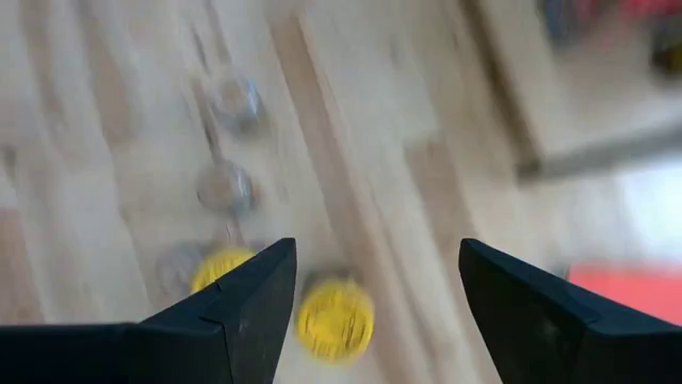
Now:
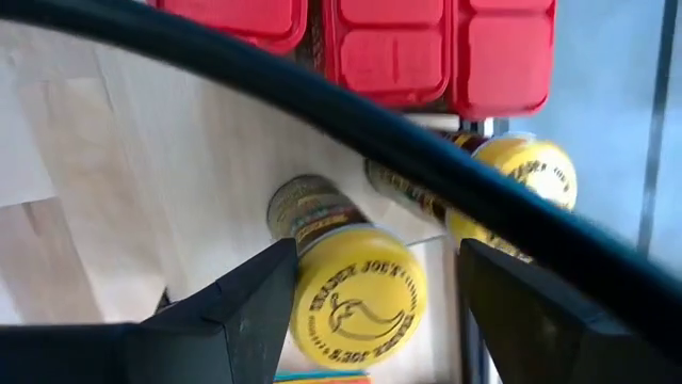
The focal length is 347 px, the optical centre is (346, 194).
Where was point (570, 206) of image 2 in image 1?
out of view
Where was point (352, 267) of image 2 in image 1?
out of view
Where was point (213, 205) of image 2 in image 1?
[562, 101]
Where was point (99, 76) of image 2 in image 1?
[458, 57]
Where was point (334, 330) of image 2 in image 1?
out of view
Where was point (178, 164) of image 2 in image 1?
[539, 77]
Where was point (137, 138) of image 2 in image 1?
[516, 64]
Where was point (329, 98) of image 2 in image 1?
moved
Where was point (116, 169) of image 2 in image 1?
[471, 110]
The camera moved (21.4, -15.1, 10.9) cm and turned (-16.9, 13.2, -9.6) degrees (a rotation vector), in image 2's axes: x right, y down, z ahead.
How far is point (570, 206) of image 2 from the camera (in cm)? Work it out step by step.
In image 1: out of view, so can't triangulate
Depth ≈ 12.8 cm
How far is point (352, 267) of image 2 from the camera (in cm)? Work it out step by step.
In image 1: out of view, so can't triangulate
Depth ≈ 10.2 cm
